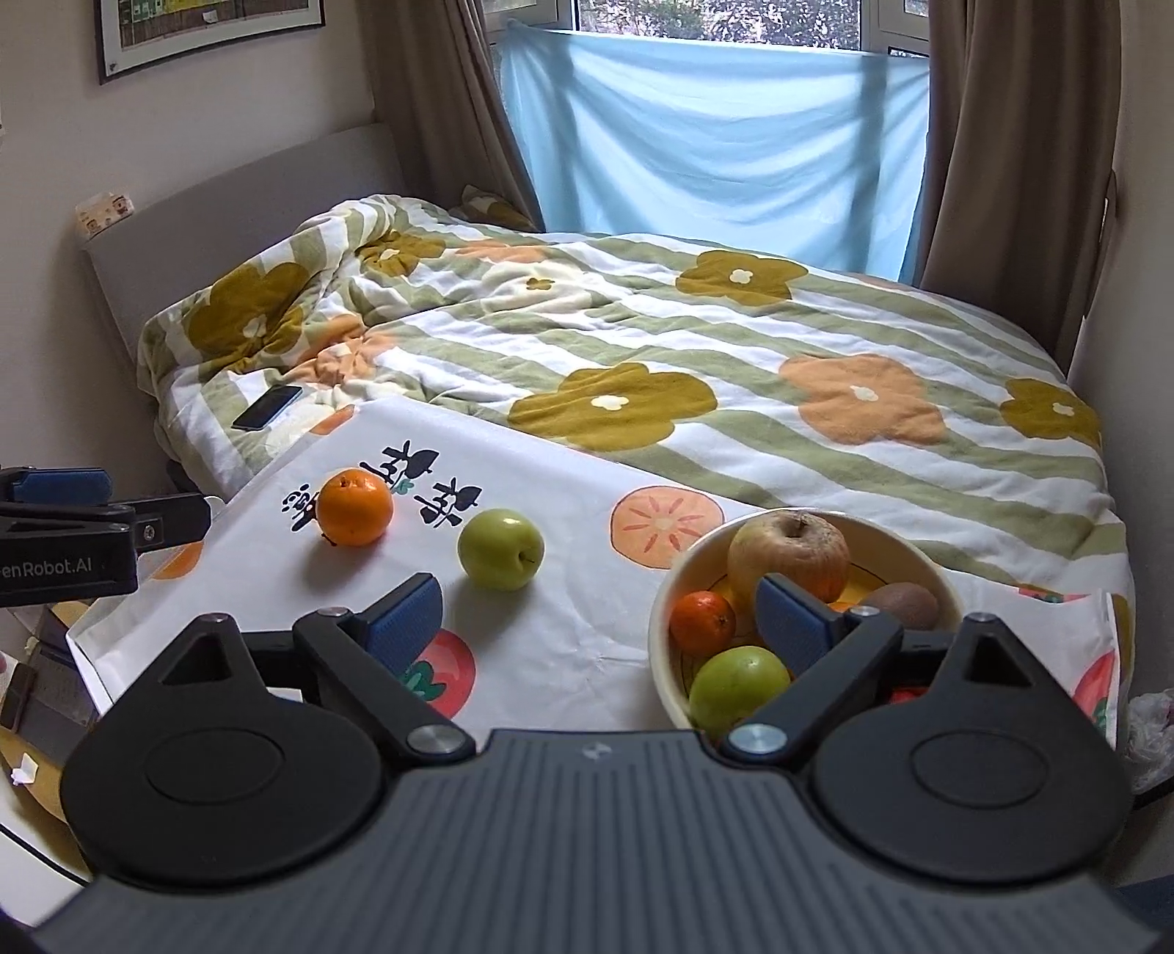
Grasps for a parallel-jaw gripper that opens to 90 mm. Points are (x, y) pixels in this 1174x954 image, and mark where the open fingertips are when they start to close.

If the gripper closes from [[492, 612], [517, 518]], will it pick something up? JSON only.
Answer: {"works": true}

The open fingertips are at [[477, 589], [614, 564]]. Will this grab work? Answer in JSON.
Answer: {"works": false, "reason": "slips"}

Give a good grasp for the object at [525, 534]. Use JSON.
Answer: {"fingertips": [[438, 560], [569, 542]]}

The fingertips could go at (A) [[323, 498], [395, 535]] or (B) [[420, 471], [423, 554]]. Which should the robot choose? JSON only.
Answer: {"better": "A", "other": "misses"}

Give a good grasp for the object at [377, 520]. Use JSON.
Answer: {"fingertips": [[305, 521], [412, 500]]}

